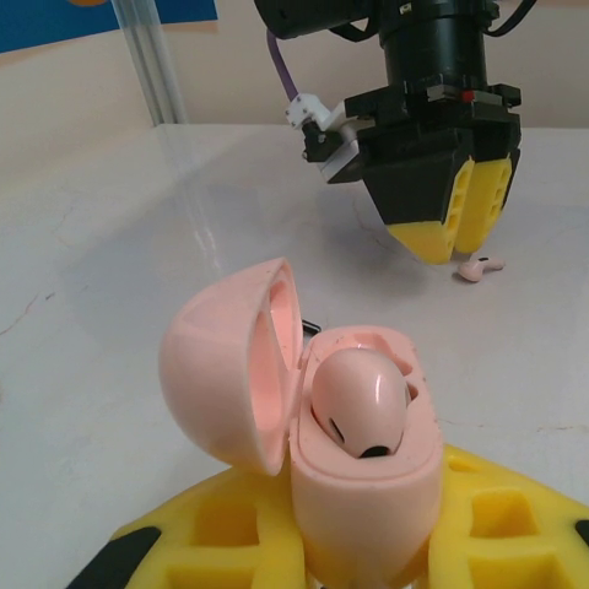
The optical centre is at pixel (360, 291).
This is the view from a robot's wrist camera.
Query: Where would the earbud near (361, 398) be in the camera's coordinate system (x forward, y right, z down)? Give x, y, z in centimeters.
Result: 6.3, 0.0, 1.4
